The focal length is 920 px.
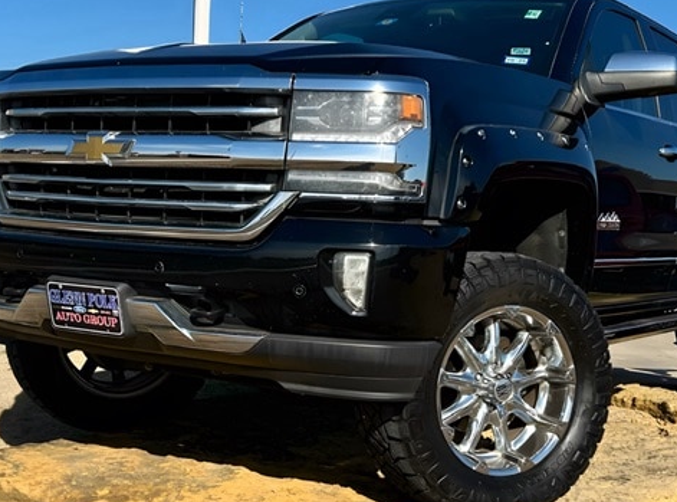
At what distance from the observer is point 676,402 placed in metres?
5.04

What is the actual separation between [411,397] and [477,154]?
0.76 metres

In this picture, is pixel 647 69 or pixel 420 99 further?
pixel 647 69

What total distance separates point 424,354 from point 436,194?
1.51 ft

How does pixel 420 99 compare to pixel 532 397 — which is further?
pixel 532 397

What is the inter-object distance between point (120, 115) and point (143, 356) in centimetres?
76

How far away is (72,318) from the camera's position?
2.92 meters

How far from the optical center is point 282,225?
8.63 feet

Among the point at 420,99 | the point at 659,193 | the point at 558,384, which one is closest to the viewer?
the point at 420,99

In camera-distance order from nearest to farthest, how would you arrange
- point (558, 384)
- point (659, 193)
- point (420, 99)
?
point (420, 99) < point (558, 384) < point (659, 193)

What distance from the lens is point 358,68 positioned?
8.94 ft

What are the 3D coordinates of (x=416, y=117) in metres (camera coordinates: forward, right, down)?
(2.66, 0.23, -0.39)

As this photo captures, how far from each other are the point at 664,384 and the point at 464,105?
15.0 ft

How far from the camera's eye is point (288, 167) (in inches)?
104

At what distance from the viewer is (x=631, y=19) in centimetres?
447

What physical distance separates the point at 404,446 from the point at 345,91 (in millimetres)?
1048

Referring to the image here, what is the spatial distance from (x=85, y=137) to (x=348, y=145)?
906mm

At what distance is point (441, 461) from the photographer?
2734mm

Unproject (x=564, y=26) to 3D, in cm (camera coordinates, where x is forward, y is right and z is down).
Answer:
(380, 94, -93)

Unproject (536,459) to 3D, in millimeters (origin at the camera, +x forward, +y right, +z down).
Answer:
(3071, 670, 705)

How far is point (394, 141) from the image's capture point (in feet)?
8.61

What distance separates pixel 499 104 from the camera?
2.98m

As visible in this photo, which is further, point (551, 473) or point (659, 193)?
point (659, 193)
